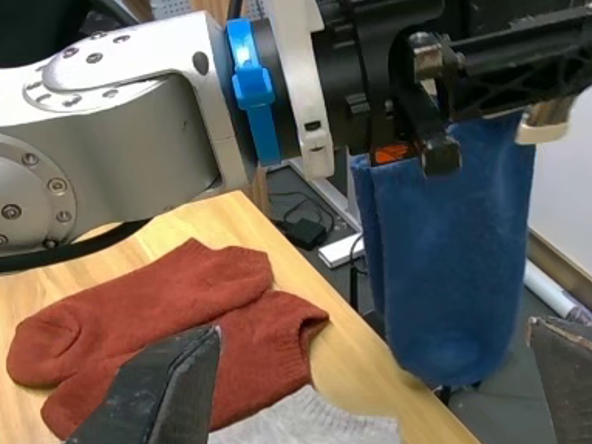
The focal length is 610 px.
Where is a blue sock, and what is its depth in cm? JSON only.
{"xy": [449, 246], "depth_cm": 29.8}
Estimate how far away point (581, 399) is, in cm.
8.7
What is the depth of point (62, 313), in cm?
41.8
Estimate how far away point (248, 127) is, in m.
0.203
